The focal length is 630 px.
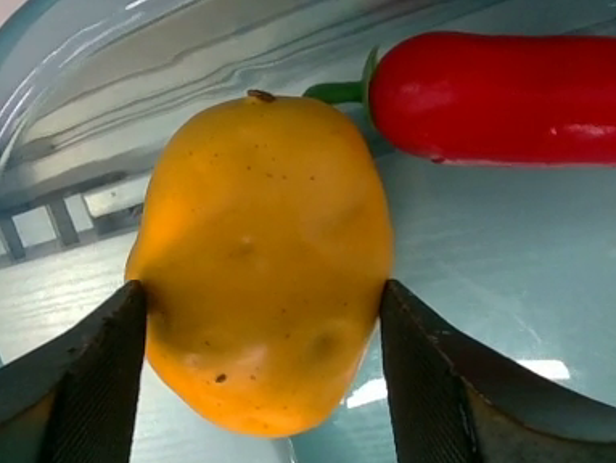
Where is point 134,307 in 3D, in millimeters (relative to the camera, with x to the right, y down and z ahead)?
(-36, 15, 127)

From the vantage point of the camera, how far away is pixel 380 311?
0.146 meters

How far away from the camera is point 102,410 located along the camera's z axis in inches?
4.01

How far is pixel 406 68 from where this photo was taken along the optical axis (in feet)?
0.457

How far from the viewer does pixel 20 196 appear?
0.792 feet

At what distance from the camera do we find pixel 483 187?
0.560ft

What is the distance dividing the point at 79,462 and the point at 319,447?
0.434ft

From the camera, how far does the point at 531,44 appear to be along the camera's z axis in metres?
0.136

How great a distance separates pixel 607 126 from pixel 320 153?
60mm

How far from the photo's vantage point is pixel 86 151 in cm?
22.9

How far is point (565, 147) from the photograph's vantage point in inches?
5.37

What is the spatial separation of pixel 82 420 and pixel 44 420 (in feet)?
0.052

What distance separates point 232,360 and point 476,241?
0.079 m

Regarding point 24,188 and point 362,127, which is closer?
point 362,127

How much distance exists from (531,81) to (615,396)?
95mm

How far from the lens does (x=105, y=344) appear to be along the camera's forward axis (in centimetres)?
10.6

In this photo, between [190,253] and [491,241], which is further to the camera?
[491,241]

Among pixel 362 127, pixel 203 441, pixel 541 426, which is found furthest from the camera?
pixel 203 441

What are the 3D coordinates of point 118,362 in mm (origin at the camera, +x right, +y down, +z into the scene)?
(-35, 23, 111)

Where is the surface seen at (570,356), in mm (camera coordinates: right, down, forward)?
(71, 34, 177)

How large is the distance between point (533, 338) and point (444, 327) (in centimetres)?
7.6

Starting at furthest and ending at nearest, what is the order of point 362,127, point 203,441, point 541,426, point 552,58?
point 203,441 → point 362,127 → point 552,58 → point 541,426

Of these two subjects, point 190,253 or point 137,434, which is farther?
point 137,434
